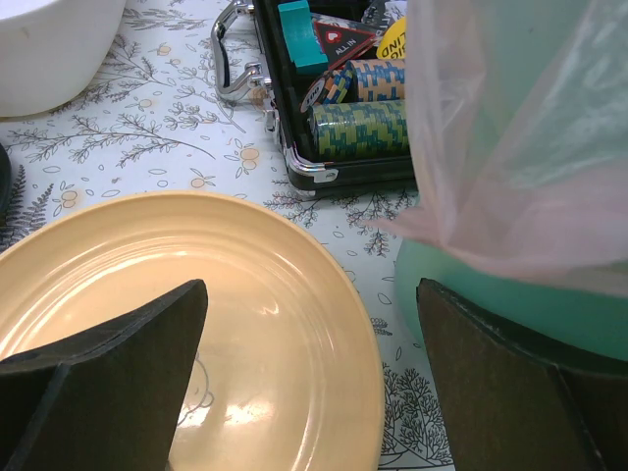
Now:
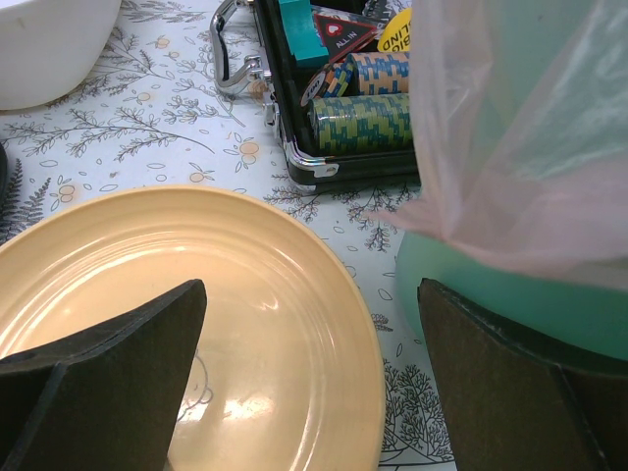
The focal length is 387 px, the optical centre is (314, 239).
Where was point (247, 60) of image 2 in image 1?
[248, 67]
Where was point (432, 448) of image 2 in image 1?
[431, 452]
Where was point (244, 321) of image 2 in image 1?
[245, 325]
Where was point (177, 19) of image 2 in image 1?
[178, 26]
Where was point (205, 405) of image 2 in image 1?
[206, 409]
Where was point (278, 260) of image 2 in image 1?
[278, 265]
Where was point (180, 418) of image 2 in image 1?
[180, 422]
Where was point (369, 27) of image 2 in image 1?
[368, 35]
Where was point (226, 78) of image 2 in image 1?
[226, 85]
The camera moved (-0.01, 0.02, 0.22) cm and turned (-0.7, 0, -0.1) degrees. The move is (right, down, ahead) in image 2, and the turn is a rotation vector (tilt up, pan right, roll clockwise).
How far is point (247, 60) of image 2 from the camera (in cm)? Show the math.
In image 1: (248, 67)
Lens distortion: small
Corrected for the turn = (248, 67) rotated by (0.7, 0, 0.1) degrees = (248, 61)
Parallax in x = 248 - 247 = 1 px, too small to triangulate
Depth ≈ 27.1 cm
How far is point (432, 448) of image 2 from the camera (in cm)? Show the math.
In image 1: (431, 452)
Lens distortion: small
Corrected for the turn = (431, 452) rotated by (0.7, 0, 0.1) degrees = (430, 446)
Parallax in x = 430 - 432 = -2 px, too small to triangulate
Depth ≈ 17.9 cm
